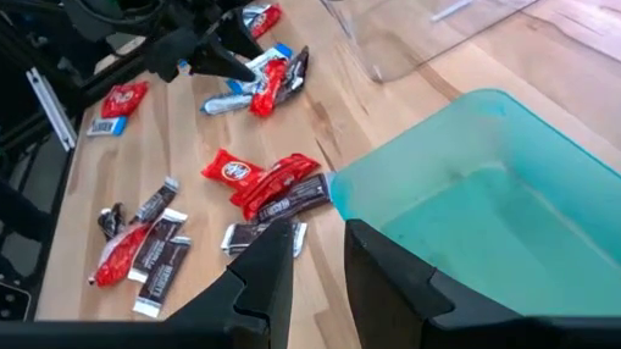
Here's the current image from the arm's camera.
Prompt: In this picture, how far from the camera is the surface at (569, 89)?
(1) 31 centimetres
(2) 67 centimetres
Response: (1)

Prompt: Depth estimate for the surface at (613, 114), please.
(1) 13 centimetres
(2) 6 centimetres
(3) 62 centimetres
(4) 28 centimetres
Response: (4)

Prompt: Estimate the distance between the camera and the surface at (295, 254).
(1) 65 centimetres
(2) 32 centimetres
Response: (2)

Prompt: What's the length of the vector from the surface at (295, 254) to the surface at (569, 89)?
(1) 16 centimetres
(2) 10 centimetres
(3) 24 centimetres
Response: (3)

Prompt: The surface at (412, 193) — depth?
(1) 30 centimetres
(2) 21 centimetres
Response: (1)

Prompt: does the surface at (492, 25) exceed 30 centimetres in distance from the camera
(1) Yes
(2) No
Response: (1)

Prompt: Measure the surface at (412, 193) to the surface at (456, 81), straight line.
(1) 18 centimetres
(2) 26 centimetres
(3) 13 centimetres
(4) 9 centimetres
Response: (3)

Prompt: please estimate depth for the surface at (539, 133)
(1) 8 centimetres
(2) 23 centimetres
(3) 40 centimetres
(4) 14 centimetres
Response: (2)

